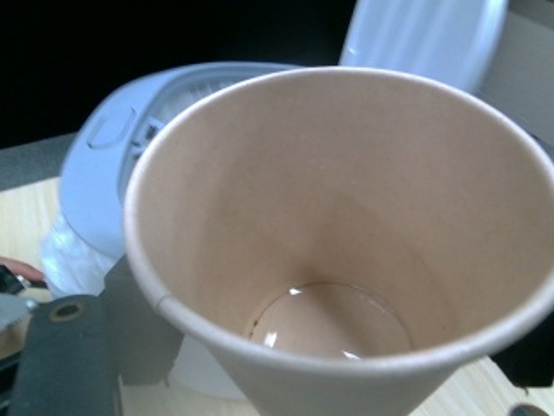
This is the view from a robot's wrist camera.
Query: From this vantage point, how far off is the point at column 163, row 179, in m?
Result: Roughly 0.079 meters.
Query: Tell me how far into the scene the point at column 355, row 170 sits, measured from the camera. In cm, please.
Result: Around 11.6 centimeters.
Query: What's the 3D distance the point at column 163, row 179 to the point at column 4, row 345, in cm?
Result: Estimated: 42.5 centimeters.
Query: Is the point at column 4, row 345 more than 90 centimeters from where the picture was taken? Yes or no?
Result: no
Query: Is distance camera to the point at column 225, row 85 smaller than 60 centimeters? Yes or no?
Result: yes
